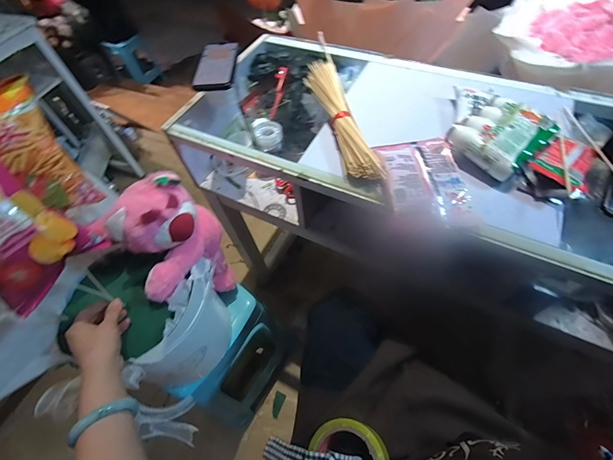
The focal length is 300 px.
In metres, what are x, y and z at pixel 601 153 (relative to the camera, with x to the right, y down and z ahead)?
(0.453, -0.118, 0.453)

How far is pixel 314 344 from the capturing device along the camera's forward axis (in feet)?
1.630

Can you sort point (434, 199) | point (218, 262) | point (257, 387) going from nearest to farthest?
point (434, 199) → point (218, 262) → point (257, 387)

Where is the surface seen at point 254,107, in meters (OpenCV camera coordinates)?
(-0.130, -0.310, 0.748)

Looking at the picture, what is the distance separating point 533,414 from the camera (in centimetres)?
101.9

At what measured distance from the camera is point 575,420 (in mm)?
954

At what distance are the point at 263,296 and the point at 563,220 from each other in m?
0.896

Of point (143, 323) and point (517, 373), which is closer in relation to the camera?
point (143, 323)

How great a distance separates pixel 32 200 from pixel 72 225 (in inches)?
1.89

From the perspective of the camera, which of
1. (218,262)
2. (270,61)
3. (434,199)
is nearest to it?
(434,199)

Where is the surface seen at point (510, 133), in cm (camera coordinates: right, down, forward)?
(31.1, -14.7, 45.0)

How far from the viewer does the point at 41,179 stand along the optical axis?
0.390 meters

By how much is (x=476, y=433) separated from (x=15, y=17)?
1706 mm

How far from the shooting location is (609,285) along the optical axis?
369 millimetres

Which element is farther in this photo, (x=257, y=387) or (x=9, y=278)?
(x=257, y=387)

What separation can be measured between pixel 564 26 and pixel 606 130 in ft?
1.351

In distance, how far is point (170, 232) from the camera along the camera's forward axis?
474 millimetres

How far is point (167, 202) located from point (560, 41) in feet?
3.162

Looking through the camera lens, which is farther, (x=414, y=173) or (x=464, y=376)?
(x=464, y=376)

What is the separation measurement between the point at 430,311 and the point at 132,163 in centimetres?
157.4

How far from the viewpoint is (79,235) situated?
38.9 centimetres

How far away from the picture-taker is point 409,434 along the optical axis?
0.437m

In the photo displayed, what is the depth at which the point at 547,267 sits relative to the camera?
0.388 m
